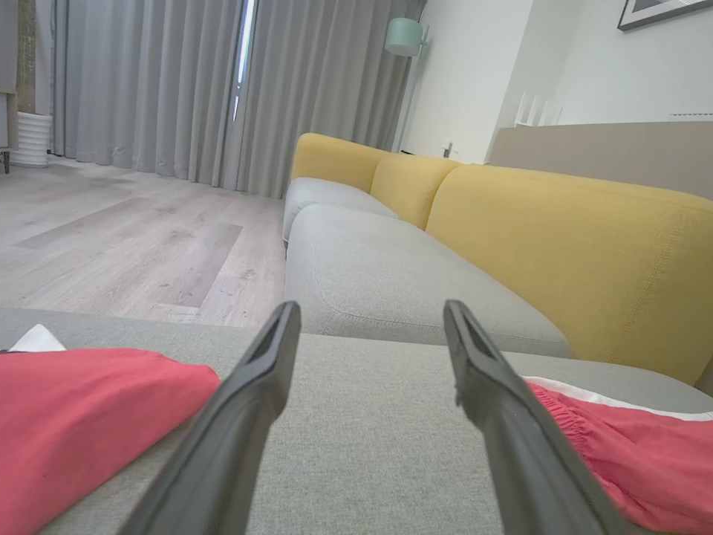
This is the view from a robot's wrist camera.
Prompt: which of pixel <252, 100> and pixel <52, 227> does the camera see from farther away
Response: pixel <252, 100>

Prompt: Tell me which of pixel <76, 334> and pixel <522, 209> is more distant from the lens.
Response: pixel <522, 209>

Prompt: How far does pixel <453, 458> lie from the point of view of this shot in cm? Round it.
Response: 27

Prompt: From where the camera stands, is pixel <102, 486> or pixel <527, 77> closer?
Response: pixel <102, 486>

